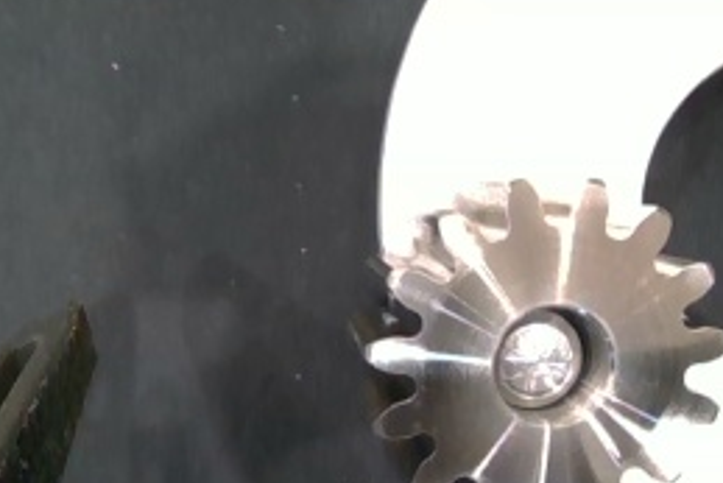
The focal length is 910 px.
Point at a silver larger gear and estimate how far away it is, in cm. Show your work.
Position in the image: (545, 358)
Edges: (369, 360), (702, 360)
Size in the image = 702 − 369 = 333 px
Physical size ≈ 4.4 cm
Distance = focal length × physical size / size in the image = 910 × 4.4 / 333 = 12.0 cm
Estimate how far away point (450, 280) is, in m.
0.117
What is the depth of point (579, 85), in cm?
14.0
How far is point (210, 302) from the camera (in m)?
0.154
